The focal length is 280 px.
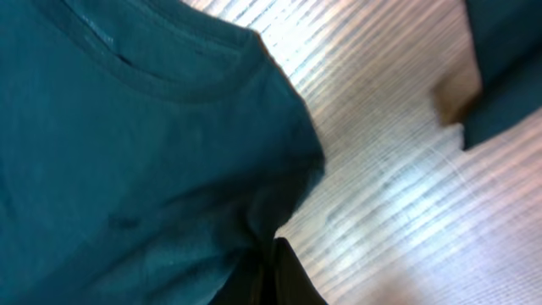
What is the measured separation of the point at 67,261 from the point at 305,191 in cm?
24.6

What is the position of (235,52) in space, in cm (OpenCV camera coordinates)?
(-2.1, -6.4, 17.6)

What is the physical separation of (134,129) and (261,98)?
10.1cm

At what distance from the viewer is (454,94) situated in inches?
6.40

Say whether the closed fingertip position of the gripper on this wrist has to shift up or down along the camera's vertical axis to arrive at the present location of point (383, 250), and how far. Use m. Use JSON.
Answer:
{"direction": "down", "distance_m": 0.039}

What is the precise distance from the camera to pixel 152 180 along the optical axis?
21.7cm

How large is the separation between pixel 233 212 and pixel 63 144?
0.149 meters

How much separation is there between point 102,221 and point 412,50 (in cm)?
27.3

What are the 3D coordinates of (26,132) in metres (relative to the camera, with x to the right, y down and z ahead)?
(-0.198, -0.015, 0.223)

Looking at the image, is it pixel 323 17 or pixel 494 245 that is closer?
pixel 323 17

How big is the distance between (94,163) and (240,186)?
123 millimetres

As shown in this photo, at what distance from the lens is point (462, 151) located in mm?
172

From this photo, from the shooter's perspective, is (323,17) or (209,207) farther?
(209,207)

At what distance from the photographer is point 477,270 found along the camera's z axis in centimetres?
19.6

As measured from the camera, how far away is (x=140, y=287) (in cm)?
25.8

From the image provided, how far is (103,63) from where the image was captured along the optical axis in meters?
0.195

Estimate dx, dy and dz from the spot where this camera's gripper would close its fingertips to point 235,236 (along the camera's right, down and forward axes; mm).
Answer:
(-27, 35, 130)

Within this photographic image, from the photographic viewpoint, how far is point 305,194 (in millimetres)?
200

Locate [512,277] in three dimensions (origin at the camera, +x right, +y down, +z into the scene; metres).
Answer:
(0.173, 0.089, 0.193)

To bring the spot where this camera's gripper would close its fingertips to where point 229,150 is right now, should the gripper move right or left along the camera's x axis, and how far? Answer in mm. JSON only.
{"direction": "left", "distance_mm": 28}

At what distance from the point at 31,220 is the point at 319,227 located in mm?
263

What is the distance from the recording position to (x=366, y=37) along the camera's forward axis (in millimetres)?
161

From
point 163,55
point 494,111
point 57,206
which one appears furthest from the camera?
point 57,206

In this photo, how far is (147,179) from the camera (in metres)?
0.217

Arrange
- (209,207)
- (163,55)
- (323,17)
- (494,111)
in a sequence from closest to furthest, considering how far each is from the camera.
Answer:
(494,111) < (323,17) < (163,55) < (209,207)

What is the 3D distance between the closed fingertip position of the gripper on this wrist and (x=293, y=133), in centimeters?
10.4

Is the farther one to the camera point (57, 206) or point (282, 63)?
point (57, 206)
